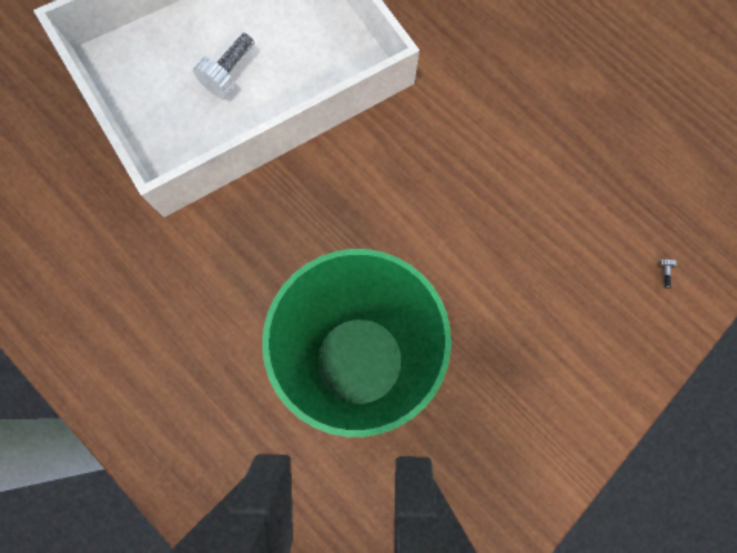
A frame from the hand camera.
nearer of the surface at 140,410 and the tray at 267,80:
The surface at 140,410
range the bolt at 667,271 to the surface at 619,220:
5.2cm
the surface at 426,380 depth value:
26.1cm
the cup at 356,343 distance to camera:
35.4cm
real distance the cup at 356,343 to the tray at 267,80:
22.2cm
